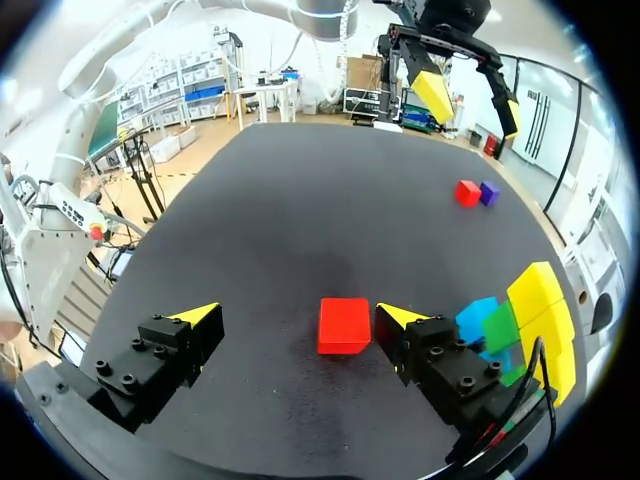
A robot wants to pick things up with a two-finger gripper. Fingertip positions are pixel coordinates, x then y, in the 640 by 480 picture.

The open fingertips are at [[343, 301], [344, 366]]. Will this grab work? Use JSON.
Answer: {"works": true}

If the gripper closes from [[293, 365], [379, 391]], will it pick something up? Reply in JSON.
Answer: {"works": false, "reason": "misses"}

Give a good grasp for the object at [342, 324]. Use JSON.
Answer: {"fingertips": [[300, 332], [376, 331]]}

